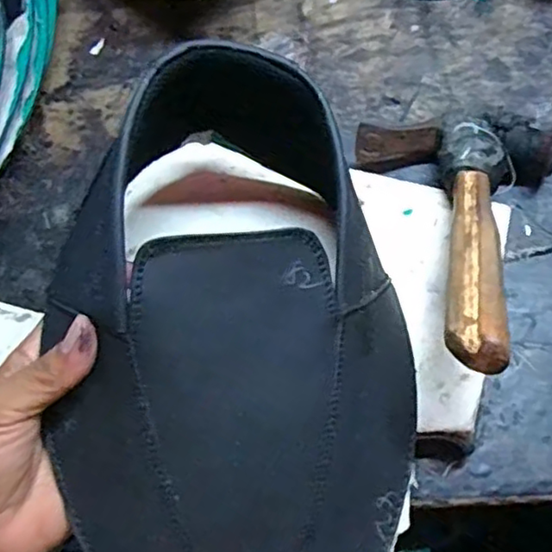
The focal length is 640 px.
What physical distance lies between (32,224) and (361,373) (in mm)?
233

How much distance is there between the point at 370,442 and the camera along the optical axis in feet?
0.985

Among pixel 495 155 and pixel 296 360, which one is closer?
pixel 296 360

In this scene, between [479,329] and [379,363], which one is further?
[379,363]

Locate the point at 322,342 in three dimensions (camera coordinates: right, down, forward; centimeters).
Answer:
(2.0, 2.9, 28.7)

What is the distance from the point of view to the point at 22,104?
40.3 centimetres

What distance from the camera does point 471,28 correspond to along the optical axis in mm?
446

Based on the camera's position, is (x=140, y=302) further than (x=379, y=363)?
No

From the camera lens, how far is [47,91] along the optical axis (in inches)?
17.59

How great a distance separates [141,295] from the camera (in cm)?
26.7

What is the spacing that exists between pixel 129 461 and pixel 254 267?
0.100 m

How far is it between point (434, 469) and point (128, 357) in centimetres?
16.9

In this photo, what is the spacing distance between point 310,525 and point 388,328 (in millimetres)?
99

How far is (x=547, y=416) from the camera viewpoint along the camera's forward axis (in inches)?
13.61

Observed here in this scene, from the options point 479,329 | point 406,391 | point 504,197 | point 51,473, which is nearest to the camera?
point 479,329

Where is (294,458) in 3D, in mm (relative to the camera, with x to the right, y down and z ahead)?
(8, 80, 290)

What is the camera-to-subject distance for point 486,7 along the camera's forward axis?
452mm

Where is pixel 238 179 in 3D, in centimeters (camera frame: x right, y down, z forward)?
(-2.3, -5.9, 38.7)

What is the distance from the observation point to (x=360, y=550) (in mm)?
299

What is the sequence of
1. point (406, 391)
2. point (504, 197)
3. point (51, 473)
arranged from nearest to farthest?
point (51, 473)
point (406, 391)
point (504, 197)

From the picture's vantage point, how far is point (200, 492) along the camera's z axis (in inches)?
11.22

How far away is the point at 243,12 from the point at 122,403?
1.031 feet

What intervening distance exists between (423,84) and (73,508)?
33.2cm
